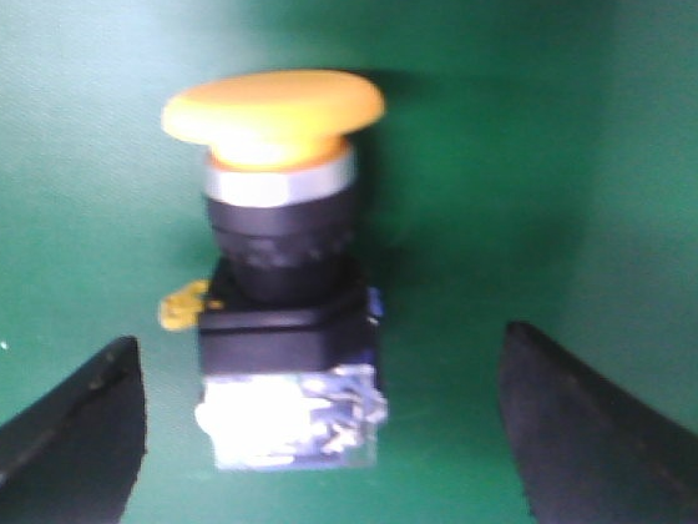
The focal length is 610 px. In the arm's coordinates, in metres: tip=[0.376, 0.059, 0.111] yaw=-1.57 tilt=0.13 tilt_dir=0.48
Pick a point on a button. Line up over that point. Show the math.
Button: at (284, 263)
Where the gripper would land: (333, 367)
Offset right in the picture ~ -0.009 m
Offset up in the picture ~ 0.021 m
Picture right, in the arm's axes = (cos(yaw), sin(yaw)) = (cos(-1.57), sin(-1.57)) = (0.001, -1.000)
Picture up, in the arm's axes = (-sin(yaw), cos(yaw)) = (1.000, 0.001)
Move = offset right * picture right + offset up * picture up = -0.009 * (0.001, -1.000) + 0.021 * (1.000, 0.001) = (0.021, 0.009) m
Goal = tip + move = (0.376, 0.059) + (0.021, 0.009) = (0.397, 0.068) m
Length of the move = sqrt(0.021**2 + 0.009**2) = 0.023 m
Lined up already (within 0.02 m)? 0.023 >= 0.02, so no
